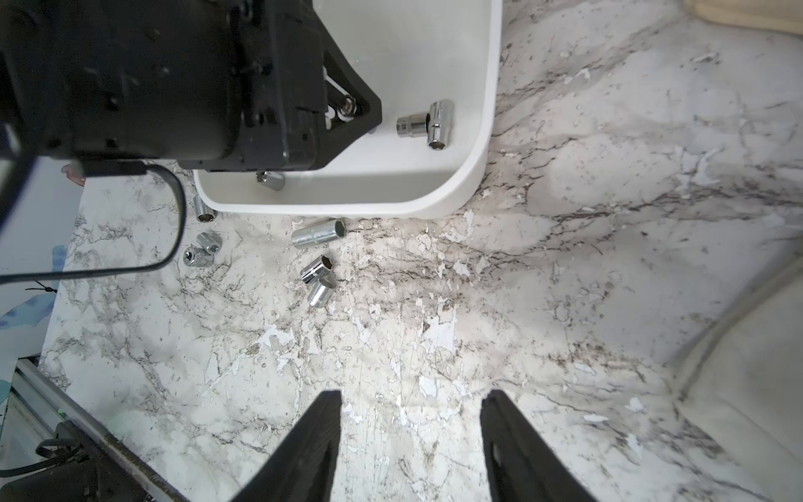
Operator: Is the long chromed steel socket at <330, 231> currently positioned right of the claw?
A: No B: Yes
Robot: A
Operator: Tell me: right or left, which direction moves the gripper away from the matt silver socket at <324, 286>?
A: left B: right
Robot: B
